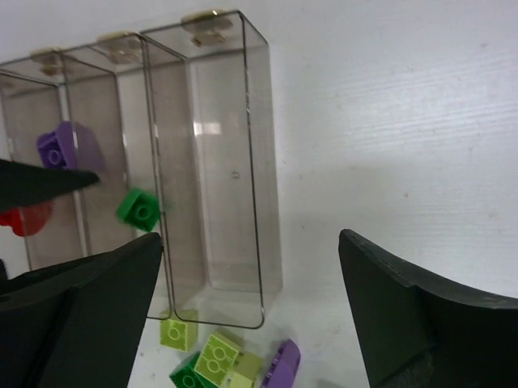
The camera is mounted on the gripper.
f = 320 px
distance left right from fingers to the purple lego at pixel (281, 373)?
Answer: right by 2.3 cm
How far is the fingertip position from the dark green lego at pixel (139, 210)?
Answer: 19.2 cm
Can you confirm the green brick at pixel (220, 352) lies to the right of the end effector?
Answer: no
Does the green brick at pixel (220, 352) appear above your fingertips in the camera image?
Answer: no
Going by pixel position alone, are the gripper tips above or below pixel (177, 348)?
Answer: above
